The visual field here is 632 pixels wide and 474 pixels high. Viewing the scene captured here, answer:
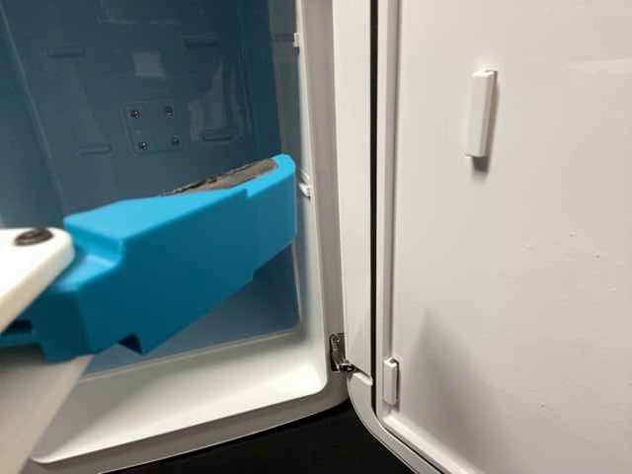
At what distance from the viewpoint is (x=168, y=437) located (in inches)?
12.14

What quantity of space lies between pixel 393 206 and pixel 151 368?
245mm

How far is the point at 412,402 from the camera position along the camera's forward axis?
0.898 ft

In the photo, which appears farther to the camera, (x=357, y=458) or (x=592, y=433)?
(x=357, y=458)

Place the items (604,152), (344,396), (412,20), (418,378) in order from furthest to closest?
(344,396)
(418,378)
(412,20)
(604,152)

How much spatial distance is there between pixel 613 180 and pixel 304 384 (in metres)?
0.256

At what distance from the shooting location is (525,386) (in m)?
0.205

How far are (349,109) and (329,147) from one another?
0.029 metres

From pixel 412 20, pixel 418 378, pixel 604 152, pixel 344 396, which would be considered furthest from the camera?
pixel 344 396

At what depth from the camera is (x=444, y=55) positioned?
185 millimetres

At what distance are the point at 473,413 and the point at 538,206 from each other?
12.6 centimetres

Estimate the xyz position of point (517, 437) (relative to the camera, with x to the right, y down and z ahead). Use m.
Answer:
(0.101, 0.101, 0.218)

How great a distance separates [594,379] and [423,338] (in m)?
0.089

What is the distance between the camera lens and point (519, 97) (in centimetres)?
16.6

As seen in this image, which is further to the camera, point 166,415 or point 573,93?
point 166,415

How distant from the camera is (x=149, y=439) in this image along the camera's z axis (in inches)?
11.93

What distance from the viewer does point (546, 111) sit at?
0.161 m

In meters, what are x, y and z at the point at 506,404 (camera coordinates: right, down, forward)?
(0.095, 0.085, 0.218)

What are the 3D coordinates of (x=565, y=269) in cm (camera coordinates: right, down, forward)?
(9.9, 1.3, 17.4)

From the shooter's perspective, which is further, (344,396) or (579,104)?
(344,396)

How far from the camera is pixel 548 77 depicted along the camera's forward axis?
0.513ft

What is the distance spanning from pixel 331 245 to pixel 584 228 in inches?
5.85

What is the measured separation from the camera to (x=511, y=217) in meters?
0.185
